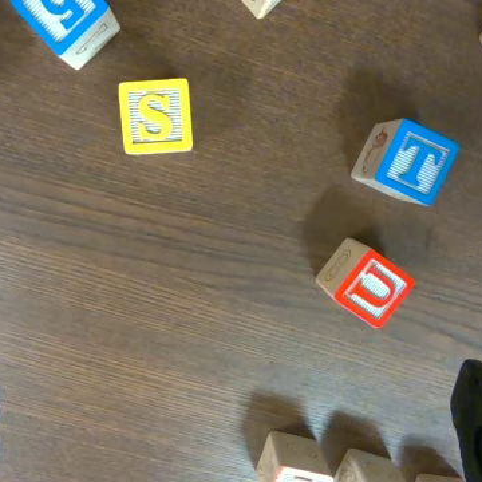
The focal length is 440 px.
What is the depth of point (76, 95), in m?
0.215
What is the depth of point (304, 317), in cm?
24.1
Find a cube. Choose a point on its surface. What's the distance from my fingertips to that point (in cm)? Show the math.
Where the fingertips would meet: pixel (207, 395), depth ≈ 9.5 cm
Cube: pixel (406, 159), depth ≈ 19.6 cm
Ahead = object depth − fingertip depth = 19.6 − 9.5 = 10.1 cm
Right of the fingertips ≈ 8.9 cm
Down from the fingertips ≈ -7.1 cm
Total distance = √(ahead² + right² + down²) = √(10.1² + 8.9² + (-7.1)²) = 15.2 cm
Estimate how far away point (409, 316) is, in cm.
24.3
